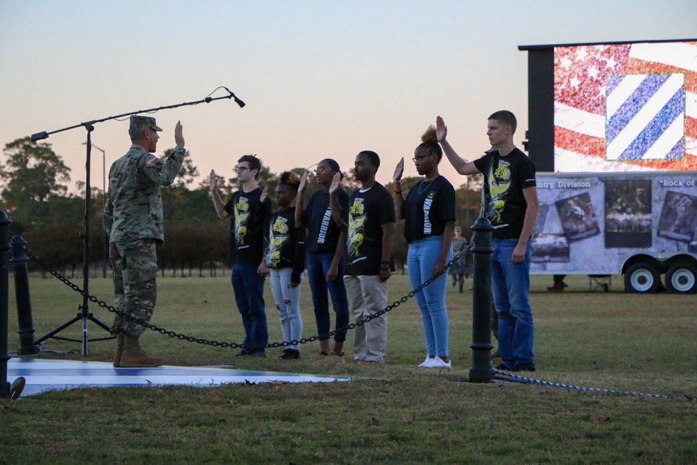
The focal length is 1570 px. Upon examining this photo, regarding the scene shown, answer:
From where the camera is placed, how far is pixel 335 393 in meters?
9.73

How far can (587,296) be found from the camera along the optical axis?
40967mm

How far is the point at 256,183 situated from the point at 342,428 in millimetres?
7989

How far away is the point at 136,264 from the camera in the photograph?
495 inches

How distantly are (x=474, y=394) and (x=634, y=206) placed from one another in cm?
3491

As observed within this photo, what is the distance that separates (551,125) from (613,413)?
3848cm

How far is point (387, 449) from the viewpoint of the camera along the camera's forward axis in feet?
23.9

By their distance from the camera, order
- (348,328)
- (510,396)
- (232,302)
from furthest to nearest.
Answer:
(232,302)
(348,328)
(510,396)

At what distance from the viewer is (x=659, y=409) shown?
8694mm

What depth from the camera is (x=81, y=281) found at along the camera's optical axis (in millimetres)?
75896

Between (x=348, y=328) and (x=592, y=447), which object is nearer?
(x=592, y=447)

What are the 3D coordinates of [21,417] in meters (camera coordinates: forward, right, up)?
(8.50, -1.77, -1.00)

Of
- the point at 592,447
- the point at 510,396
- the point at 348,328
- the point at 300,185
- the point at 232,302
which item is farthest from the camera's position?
the point at 232,302

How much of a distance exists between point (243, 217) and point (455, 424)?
775 centimetres

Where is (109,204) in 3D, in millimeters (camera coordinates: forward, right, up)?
(13614, -2079, 242)

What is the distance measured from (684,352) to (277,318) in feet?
43.4

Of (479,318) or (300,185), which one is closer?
(479,318)

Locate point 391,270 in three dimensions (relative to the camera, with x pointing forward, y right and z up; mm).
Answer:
(14570, 398, -356)

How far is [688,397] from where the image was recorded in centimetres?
951

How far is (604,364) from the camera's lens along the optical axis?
580 inches

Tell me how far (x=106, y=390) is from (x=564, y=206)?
1384 inches

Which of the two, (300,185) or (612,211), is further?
(612,211)

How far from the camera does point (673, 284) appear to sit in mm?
43157
